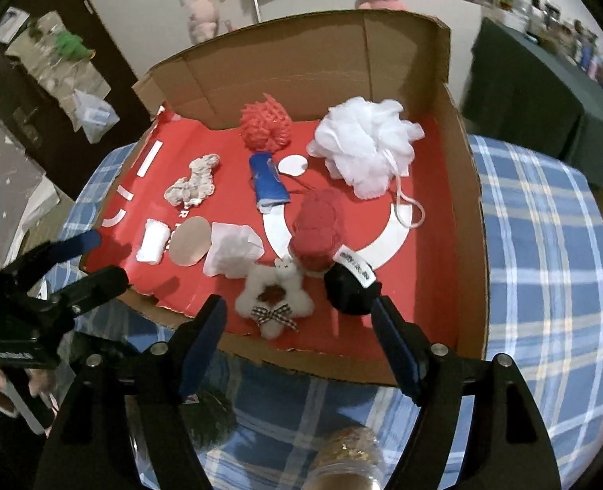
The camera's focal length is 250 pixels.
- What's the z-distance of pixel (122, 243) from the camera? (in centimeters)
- 24.0 cm.
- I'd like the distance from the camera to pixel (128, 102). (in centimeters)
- 103.5 cm.
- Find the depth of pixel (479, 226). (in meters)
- 0.112 m.
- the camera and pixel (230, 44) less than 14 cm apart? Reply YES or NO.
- NO.
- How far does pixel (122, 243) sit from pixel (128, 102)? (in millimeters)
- 1438 mm.
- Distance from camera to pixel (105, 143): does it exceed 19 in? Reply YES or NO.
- YES.
